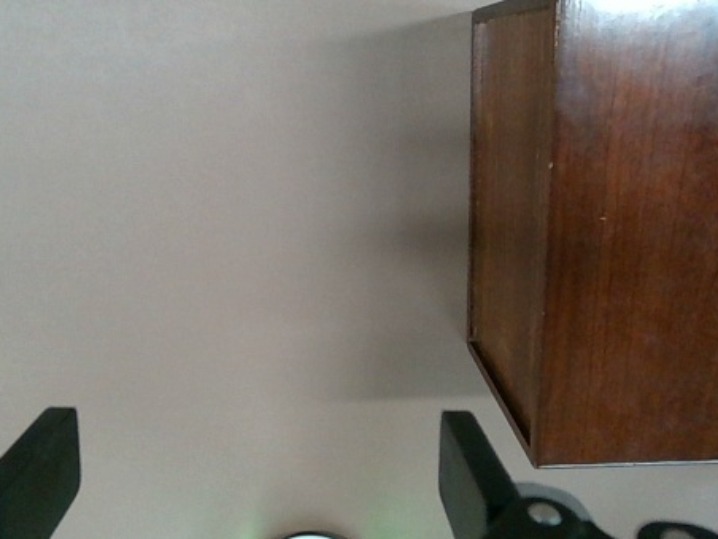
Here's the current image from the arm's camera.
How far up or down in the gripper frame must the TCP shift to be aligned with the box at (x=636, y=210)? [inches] up: 1.6 in
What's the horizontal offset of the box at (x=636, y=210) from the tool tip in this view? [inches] right: 9.5 in
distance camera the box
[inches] 16.4 in
